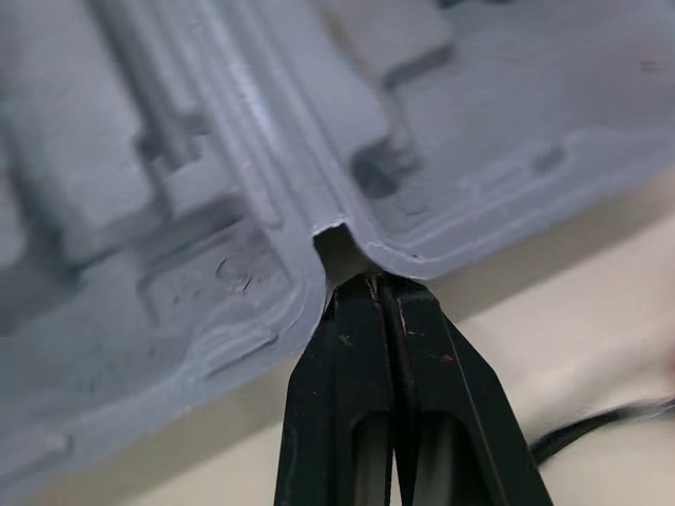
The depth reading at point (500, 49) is 11cm.
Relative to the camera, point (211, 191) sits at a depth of 9cm.
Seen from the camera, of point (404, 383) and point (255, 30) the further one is point (255, 30).
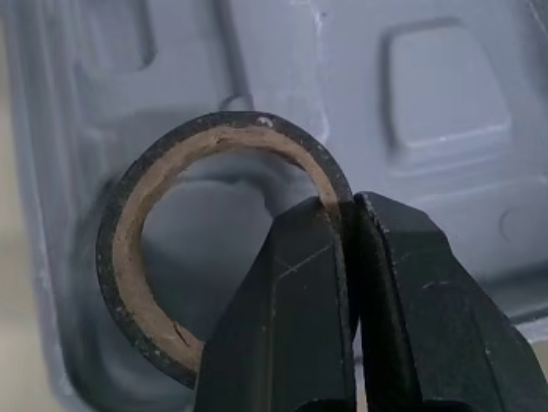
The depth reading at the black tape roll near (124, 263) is 10cm.
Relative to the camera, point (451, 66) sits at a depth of 13cm.
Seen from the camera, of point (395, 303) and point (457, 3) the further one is point (457, 3).
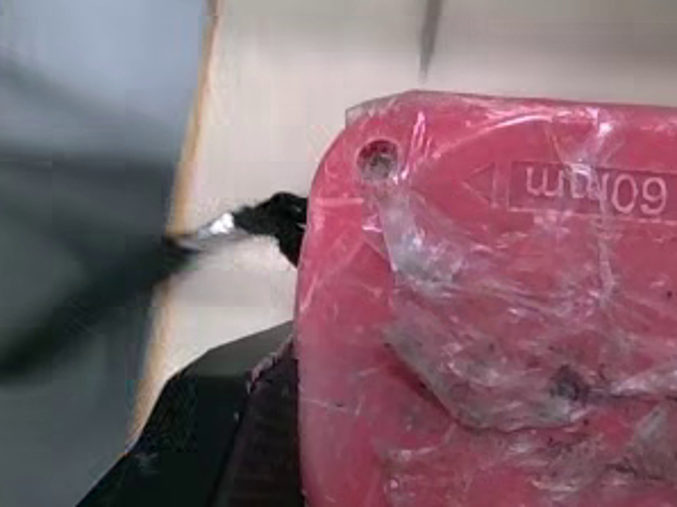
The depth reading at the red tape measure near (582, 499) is 8cm.
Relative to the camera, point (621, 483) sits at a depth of 8cm.
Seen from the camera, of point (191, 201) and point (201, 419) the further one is point (191, 201).
